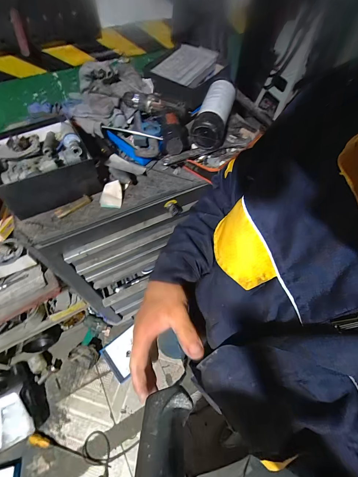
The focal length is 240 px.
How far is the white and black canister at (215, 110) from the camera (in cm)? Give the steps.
Edges: (221, 79), (203, 149)
Actual size ≈ 19.8 cm
Size in pixels = √((221 - 203)² + (149 - 79)²) = 72 px
Depth = focal length × actual size / size in pixels = 240 × 19.8 / 72 = 66.0 cm
